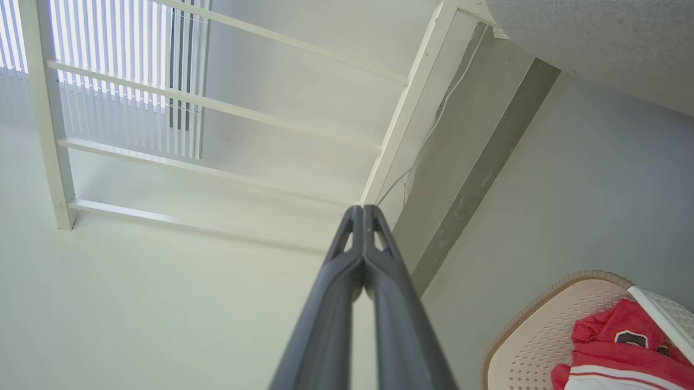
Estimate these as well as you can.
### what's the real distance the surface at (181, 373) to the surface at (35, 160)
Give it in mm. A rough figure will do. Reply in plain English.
Around 766 mm, point to point.

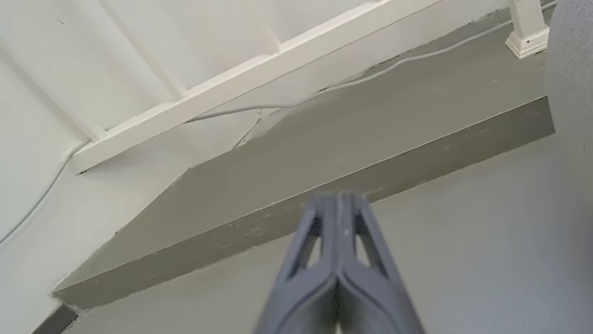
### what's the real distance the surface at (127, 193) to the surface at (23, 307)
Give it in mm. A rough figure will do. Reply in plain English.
Around 285 mm, point to point.

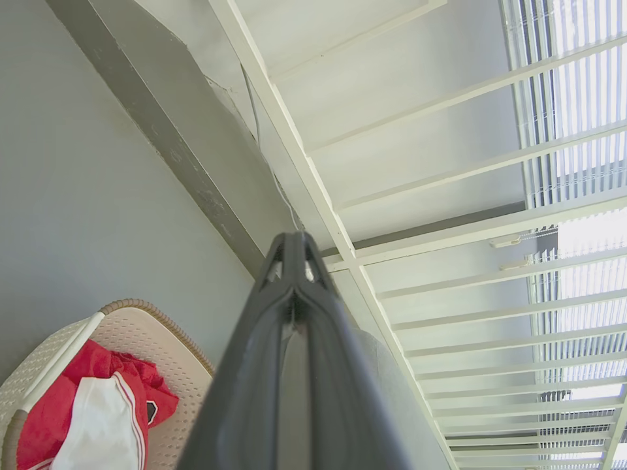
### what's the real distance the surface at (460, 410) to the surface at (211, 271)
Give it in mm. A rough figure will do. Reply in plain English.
Around 1410 mm, point to point.

